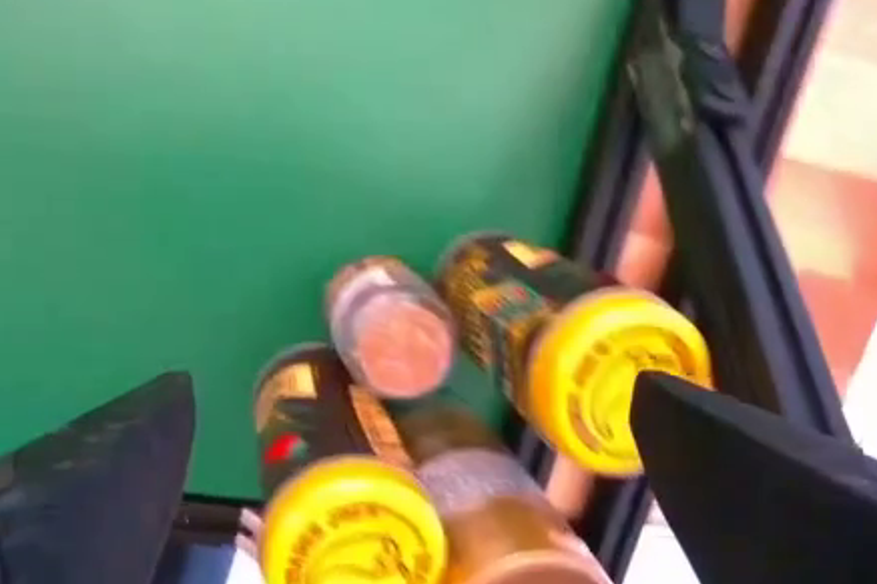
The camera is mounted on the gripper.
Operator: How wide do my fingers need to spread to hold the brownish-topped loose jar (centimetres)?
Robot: 3.8 cm
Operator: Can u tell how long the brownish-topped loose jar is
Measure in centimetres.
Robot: 5.7 cm
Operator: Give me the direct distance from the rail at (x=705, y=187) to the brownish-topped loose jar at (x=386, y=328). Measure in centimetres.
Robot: 10.9 cm
